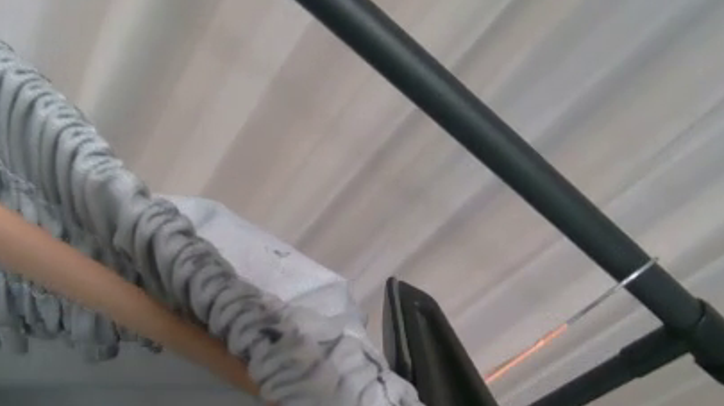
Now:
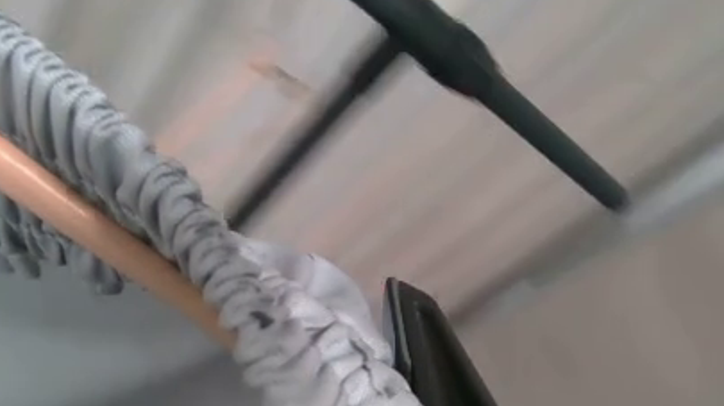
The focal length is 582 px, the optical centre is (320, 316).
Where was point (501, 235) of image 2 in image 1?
out of view
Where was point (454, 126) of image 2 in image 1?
hidden
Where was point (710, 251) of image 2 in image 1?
out of view
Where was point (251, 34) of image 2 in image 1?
[477, 247]
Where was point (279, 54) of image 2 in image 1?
[499, 266]
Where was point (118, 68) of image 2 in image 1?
[356, 258]
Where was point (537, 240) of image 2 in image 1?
out of view
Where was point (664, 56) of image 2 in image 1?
out of view
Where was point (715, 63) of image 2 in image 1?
out of view
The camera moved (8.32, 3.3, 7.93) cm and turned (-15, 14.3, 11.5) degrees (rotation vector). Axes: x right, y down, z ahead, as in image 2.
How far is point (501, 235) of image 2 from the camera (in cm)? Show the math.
Same point in image 1: out of view, so can't triangulate
Depth by eye ~ 146.3 cm
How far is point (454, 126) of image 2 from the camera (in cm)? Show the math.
Same point in image 1: hidden, so can't triangulate
Depth by eye ~ 118.1 cm
